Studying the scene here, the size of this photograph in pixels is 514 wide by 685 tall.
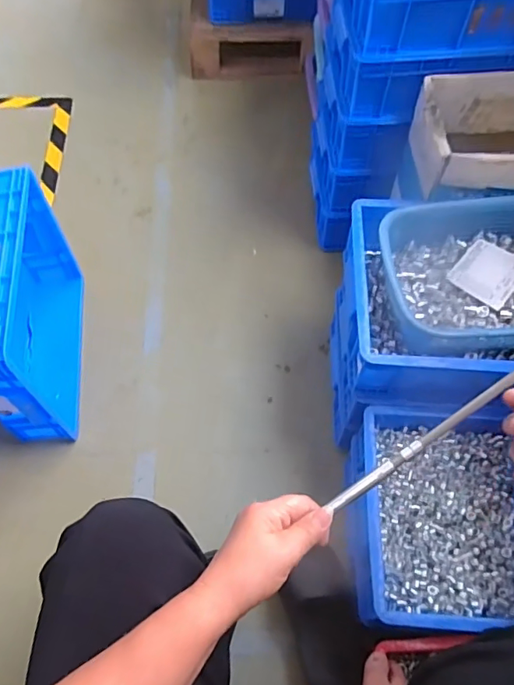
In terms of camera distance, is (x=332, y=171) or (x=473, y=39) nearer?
(x=473, y=39)

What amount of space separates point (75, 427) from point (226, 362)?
0.32m

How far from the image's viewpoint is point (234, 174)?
1.35 metres

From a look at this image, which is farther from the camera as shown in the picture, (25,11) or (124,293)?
(25,11)

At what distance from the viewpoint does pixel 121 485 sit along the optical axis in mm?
884

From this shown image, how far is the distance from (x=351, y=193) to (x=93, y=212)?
2.008 ft

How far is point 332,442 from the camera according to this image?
961 mm

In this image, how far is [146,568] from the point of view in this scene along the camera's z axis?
39.9 centimetres

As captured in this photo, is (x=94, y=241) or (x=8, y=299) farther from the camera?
(x=94, y=241)

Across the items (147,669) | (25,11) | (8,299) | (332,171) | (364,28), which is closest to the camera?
(147,669)

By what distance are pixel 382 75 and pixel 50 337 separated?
0.78m

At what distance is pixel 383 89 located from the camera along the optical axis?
0.94 m

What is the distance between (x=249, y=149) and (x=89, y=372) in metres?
0.75

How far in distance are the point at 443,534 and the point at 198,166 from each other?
1065mm

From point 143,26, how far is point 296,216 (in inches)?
37.37

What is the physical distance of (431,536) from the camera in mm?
694

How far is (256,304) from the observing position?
1.11 meters

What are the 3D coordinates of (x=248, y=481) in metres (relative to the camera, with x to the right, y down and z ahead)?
(-0.017, 0.261, 0.899)

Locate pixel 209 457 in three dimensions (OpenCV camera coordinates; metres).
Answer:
(-0.092, 0.219, 0.916)

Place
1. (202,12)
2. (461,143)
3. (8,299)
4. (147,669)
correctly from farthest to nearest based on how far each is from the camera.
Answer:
(202,12) → (461,143) → (8,299) → (147,669)

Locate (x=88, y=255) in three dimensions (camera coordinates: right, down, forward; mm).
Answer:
(-392, -189, 1180)

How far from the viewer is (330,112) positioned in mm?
1053

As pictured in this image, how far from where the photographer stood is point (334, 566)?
0.74 meters
